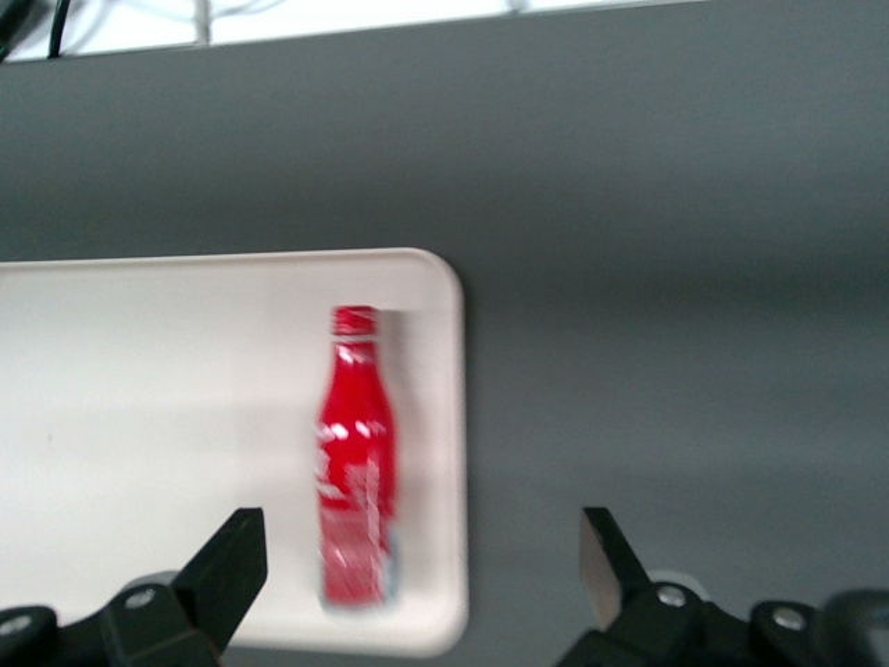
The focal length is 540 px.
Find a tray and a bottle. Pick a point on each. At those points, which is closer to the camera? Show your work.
Tray: at (154, 416), depth ≈ 38.4 cm
Bottle: at (359, 459), depth ≈ 32.9 cm
Comparison: 32.9 < 38.4
Answer: bottle
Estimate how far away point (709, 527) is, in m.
0.343
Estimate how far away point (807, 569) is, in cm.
33.6
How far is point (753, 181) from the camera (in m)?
0.342
